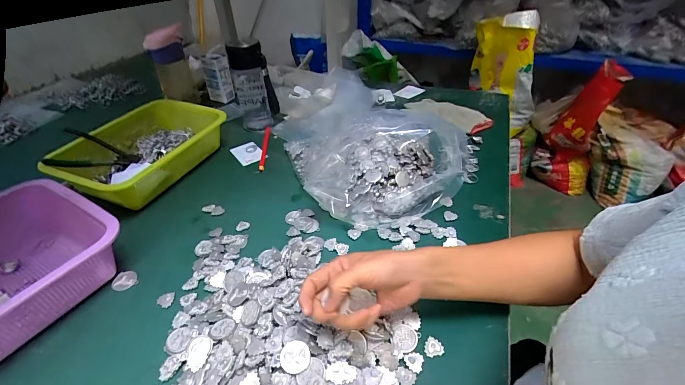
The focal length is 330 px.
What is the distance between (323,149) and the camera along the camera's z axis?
23.73 inches

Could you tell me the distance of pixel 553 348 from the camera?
221mm

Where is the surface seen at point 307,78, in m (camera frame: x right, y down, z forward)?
(-0.093, -0.301, 0.863)

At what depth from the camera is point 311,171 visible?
57.5cm

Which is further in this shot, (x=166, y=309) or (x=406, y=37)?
(x=406, y=37)

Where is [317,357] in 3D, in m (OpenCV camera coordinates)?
(-0.025, 0.165, 0.327)

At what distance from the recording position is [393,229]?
487 mm

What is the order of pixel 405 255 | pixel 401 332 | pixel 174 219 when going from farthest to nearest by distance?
1. pixel 174 219
2. pixel 401 332
3. pixel 405 255

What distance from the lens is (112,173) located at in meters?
0.577

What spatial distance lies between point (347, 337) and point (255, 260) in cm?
17.6

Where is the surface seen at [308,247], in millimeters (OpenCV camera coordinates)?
(-47, 78, 460)

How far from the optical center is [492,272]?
33.9 cm

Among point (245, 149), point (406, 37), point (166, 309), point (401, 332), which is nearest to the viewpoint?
point (401, 332)

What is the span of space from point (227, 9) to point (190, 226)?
719mm

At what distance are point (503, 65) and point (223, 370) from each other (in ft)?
4.967

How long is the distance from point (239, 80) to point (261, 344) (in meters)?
0.587

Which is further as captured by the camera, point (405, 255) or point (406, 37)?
point (406, 37)

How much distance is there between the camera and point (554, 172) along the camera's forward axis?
161.2cm

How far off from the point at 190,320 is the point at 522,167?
1.728 meters

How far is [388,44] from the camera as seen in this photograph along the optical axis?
216.7cm

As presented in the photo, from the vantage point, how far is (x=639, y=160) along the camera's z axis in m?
1.451

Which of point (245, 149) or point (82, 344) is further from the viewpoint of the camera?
point (245, 149)

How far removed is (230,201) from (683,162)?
1.967 meters
